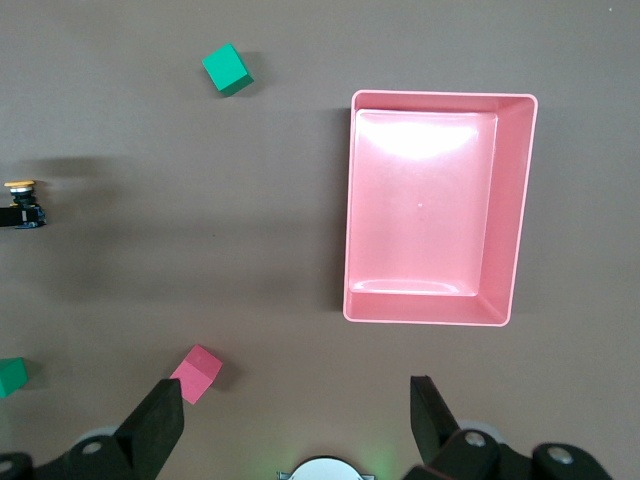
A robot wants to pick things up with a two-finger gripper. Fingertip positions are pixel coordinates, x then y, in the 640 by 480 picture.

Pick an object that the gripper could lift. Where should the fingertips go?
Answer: [[211, 84], [250, 59]]

